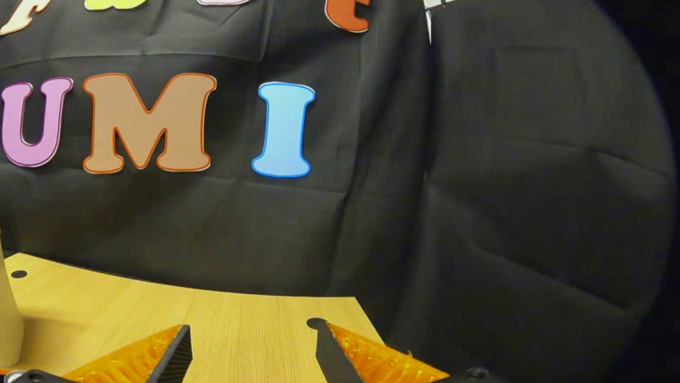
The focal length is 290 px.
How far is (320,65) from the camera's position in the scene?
733 millimetres

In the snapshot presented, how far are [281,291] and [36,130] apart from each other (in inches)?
36.08

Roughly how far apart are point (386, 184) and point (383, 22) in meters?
0.59

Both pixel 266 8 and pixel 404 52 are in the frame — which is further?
pixel 404 52

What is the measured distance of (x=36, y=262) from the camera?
0.47 meters

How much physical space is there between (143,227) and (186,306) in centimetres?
26.9

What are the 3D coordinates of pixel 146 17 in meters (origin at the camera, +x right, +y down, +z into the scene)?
(-0.475, -0.603, 0.550)

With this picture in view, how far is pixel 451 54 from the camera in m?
0.82

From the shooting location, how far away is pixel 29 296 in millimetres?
321

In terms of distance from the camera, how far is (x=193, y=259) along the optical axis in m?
0.67

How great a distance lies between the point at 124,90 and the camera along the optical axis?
553 mm

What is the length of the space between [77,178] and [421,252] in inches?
40.55

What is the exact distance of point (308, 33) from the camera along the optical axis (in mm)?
712

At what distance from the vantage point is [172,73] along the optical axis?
1.967 feet

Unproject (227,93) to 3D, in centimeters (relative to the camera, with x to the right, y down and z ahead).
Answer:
(-26.1, -28.8, 65.4)

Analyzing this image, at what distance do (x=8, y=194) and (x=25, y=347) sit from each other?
1.974ft

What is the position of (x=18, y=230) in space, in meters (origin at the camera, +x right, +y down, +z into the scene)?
(-0.942, 0.099, 0.451)

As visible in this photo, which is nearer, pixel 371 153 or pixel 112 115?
pixel 112 115

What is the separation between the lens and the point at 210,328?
485 millimetres

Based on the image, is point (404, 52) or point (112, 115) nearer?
point (112, 115)

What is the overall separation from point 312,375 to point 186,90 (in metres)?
0.77
